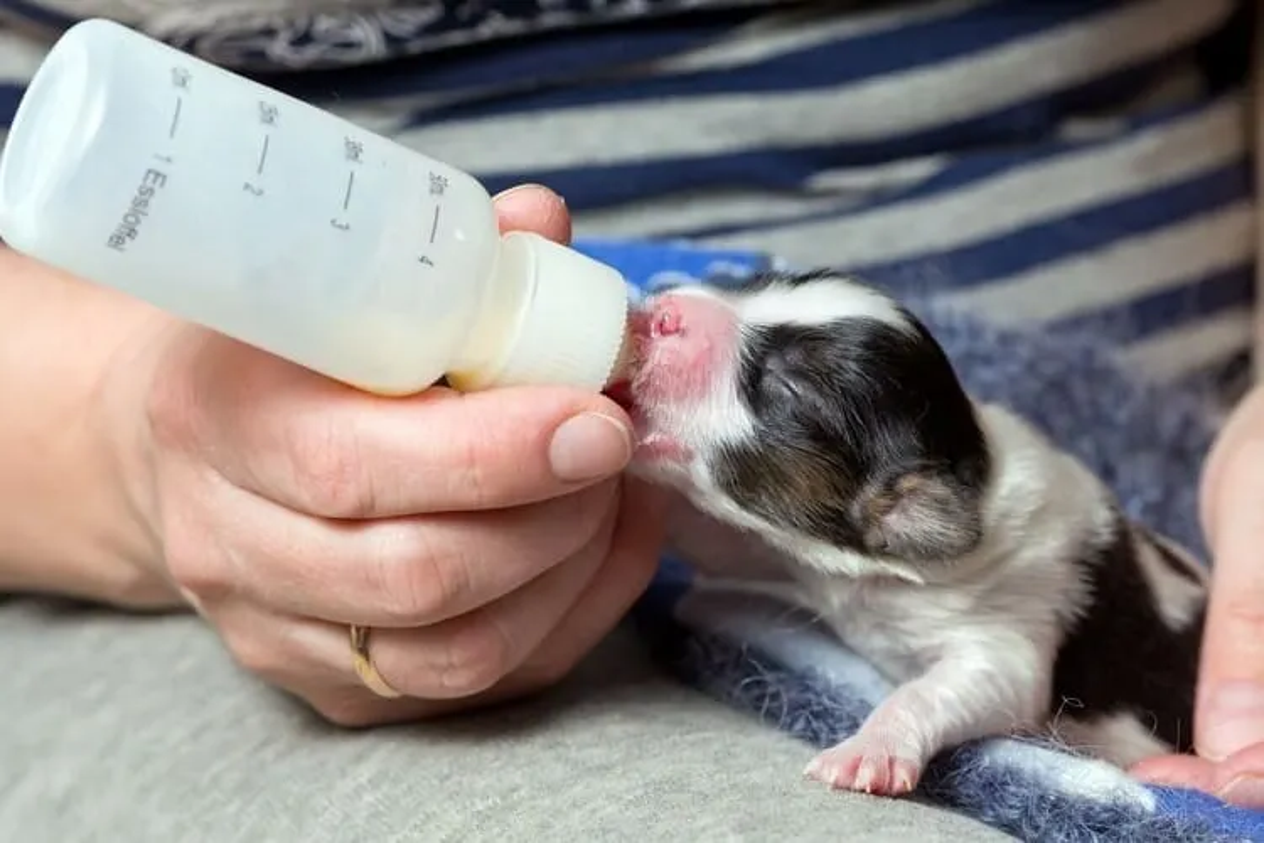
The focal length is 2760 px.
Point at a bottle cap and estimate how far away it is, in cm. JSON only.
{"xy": [563, 317], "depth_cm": 47.1}
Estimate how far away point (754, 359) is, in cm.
53.6
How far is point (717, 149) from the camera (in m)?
0.636
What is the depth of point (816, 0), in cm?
64.2
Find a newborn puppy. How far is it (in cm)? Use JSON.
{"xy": [917, 526], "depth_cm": 54.0}
